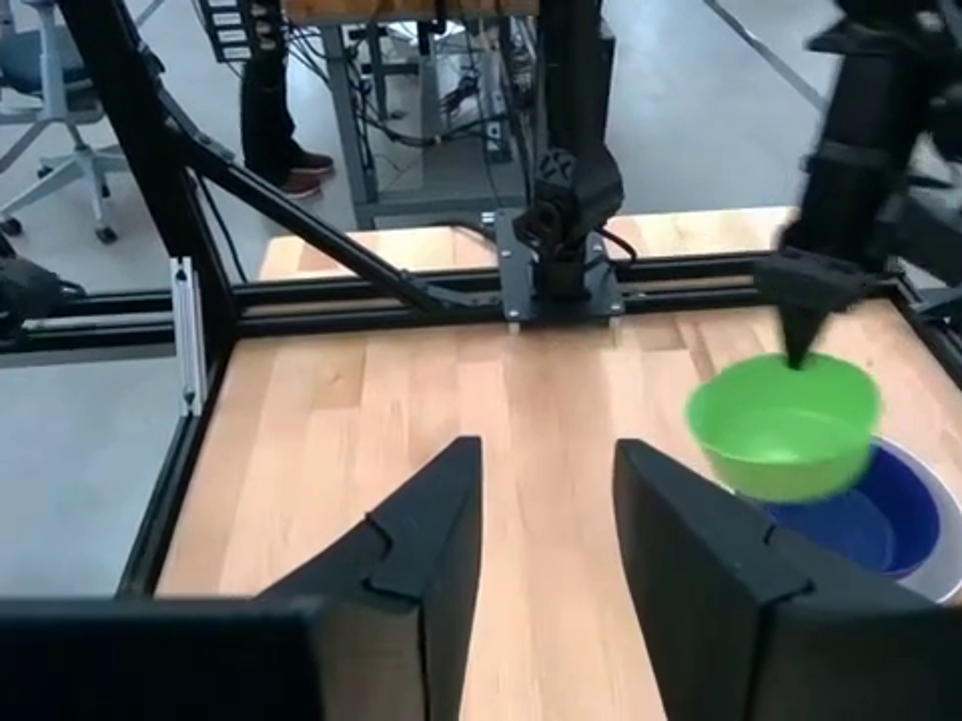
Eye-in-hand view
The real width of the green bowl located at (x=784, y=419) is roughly 11.5 centimeters.
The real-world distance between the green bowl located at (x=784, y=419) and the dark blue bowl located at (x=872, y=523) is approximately 12.3 centimeters.
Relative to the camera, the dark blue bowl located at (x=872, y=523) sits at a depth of 50.0 centimeters.
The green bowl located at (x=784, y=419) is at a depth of 46.6 centimeters.
